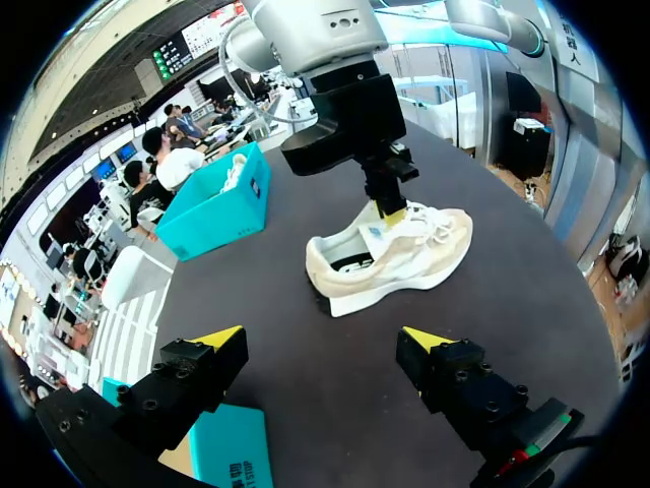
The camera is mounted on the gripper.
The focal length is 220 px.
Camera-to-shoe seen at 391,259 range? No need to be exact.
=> about 26 cm
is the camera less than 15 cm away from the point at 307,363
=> no
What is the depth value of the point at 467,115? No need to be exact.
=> about 132 cm
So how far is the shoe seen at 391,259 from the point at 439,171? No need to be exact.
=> about 40 cm
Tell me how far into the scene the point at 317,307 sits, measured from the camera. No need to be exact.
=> about 34 cm
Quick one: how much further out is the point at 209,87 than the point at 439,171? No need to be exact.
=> about 398 cm
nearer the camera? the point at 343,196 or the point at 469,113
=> the point at 343,196
